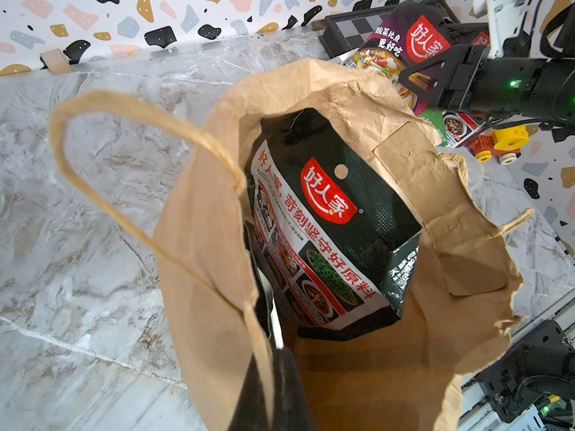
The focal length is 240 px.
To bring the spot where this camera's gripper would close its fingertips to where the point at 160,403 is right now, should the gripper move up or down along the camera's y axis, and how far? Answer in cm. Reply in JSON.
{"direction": "down", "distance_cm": 17.3}

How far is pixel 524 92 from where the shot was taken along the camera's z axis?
0.953 ft

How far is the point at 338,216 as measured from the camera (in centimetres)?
15.3

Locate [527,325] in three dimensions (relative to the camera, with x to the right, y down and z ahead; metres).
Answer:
(0.432, 0.186, 0.455)

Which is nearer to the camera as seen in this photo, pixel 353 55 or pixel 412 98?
pixel 412 98

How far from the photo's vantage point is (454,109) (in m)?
0.324

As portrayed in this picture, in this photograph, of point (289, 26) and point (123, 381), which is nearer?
point (123, 381)

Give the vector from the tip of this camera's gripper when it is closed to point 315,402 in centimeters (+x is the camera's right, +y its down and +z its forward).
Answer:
(2.8, 9.0, 10.2)

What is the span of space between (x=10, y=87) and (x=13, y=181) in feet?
0.535

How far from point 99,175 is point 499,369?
699 millimetres

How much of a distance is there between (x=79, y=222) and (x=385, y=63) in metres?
0.535

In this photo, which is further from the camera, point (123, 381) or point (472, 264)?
point (123, 381)

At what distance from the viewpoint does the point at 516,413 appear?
377 millimetres

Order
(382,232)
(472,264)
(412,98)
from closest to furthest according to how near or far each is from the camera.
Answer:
(382,232), (472,264), (412,98)

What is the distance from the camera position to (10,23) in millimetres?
357

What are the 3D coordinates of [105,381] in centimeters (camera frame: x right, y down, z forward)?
(-23.2, 19.9, 28.8)

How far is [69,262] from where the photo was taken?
32.0cm

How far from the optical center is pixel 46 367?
0.278 metres

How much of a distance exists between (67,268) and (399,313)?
41.0cm

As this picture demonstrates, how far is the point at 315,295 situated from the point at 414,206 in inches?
5.05

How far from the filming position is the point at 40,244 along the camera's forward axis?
31.8 cm

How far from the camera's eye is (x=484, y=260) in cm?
20.6

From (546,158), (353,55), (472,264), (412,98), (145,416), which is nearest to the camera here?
(472,264)

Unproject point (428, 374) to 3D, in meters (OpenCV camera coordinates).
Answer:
(0.102, 0.108, 0.177)

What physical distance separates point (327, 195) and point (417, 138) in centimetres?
11.4

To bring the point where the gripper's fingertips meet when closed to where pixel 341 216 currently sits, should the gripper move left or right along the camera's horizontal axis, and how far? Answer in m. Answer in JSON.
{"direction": "right", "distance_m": 0.038}

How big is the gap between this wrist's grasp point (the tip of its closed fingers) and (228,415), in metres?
0.046
